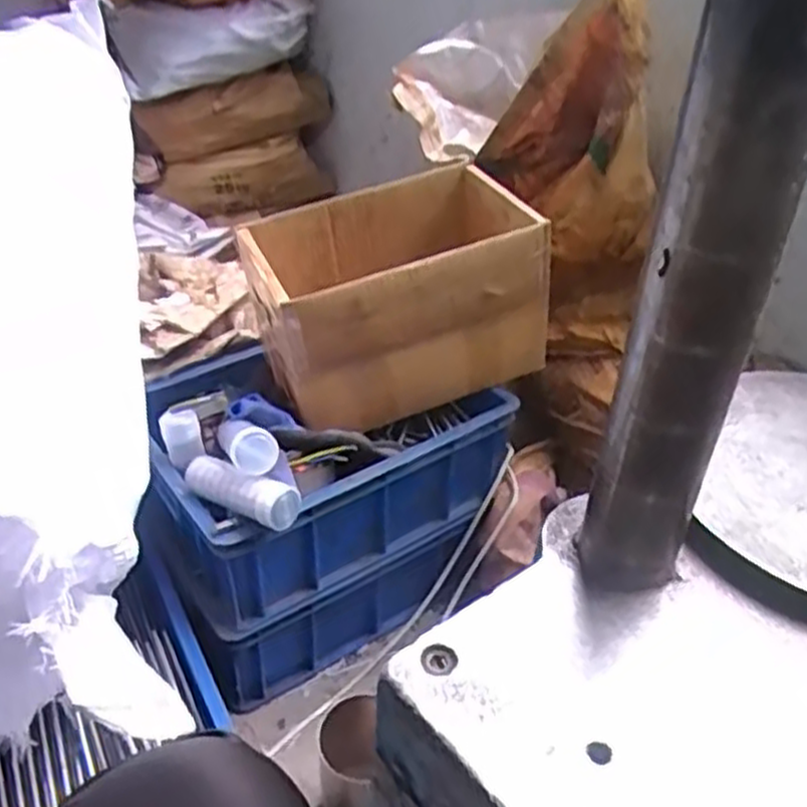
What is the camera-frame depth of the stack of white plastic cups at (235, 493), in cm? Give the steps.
Opposite edges: (185, 470), (298, 514)
Physical size across the line of sight ≈ 12.0 cm
Size in the image = √((298 − 185)² + (514 − 470)²) = 121 px
Focal length ≈ 790 px
Depth = focal length × physical size / size in the image = 790 × 12.0 / 121 = 78.3 cm
